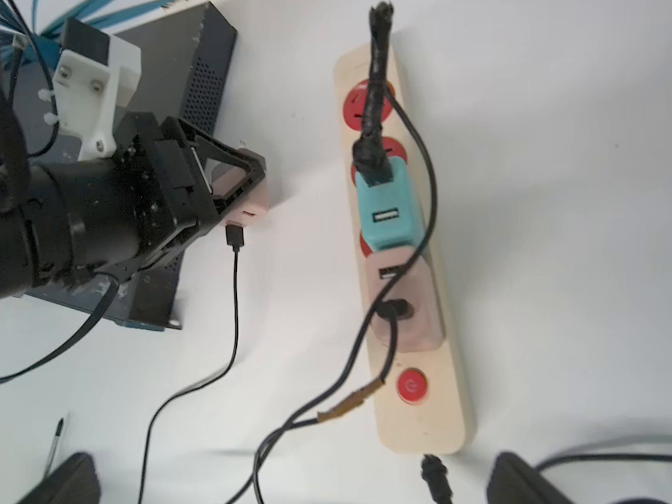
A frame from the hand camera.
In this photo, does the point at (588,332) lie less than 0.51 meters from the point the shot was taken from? yes
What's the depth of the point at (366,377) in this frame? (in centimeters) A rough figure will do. 26 centimeters
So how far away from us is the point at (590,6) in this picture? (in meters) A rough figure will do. 0.26 meters
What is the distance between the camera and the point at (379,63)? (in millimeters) 159 millimeters
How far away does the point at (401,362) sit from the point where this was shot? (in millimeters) 230 millimeters
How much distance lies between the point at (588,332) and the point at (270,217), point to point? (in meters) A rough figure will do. 0.22 meters
